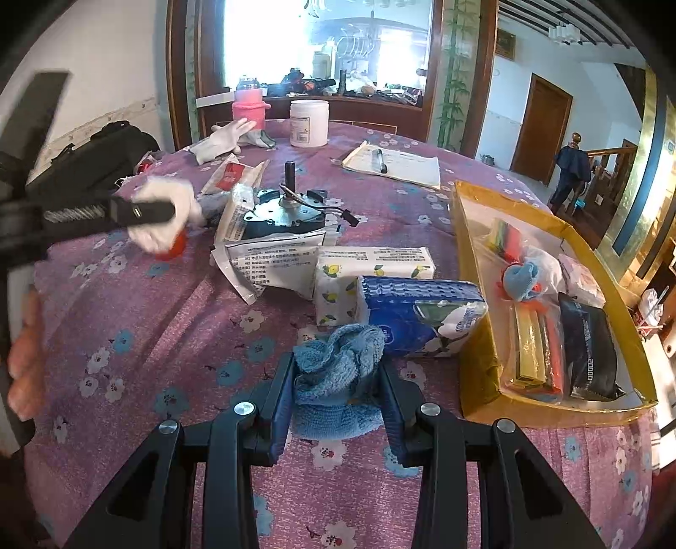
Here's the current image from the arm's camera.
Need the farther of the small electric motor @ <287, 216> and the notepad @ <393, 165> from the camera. The notepad.
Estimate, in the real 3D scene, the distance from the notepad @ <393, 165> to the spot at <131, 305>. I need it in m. Approximately 0.461 metres.
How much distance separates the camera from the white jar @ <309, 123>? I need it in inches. Approximately 18.1 inches.
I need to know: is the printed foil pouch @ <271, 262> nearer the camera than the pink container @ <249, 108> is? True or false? True.
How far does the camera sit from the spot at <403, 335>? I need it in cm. Approximately 14.3 centimetres.
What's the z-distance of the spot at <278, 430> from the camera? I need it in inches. Approximately 2.8 inches.
